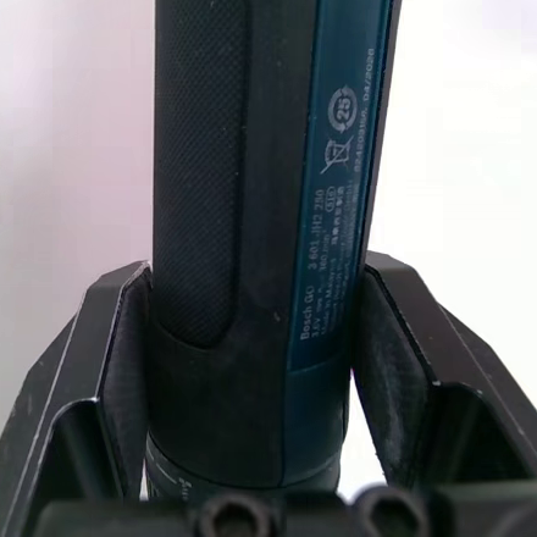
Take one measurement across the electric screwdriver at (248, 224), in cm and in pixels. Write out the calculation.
Actual span ≈ 3.4 cm
Opposite edges: (154, 224), (367, 226)
Span in pixels = √((367 - 154)² + (226 - 224)²) = 213 px
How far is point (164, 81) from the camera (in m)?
0.07
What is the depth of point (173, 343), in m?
0.08
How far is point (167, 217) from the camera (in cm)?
7.7
